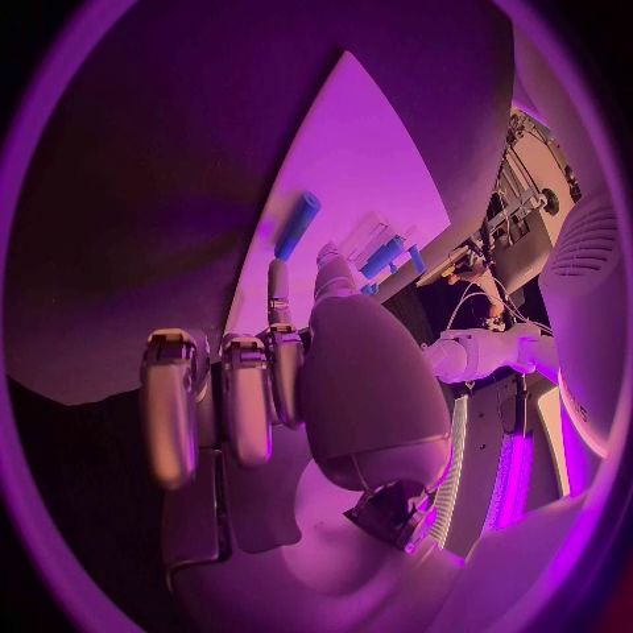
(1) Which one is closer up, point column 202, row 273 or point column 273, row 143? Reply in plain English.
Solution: The nearer one is point column 273, row 143.
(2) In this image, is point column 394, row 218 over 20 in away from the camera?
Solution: No.
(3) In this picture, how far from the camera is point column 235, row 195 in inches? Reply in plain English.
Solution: I'd say 3.7 in.
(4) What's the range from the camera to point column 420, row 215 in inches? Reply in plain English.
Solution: I'd estimate 8.2 in.
